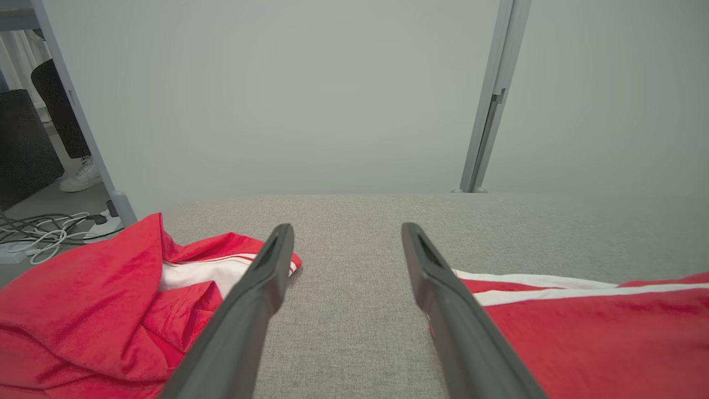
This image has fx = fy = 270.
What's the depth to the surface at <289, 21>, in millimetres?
approximately 560 mm

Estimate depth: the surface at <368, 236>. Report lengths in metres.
approximately 0.334 m

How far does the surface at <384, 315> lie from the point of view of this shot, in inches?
approximately 9.1 in

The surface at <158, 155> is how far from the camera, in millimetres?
approximately 698 mm

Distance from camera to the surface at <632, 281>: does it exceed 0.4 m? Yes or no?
no

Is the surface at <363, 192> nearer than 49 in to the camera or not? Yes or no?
yes

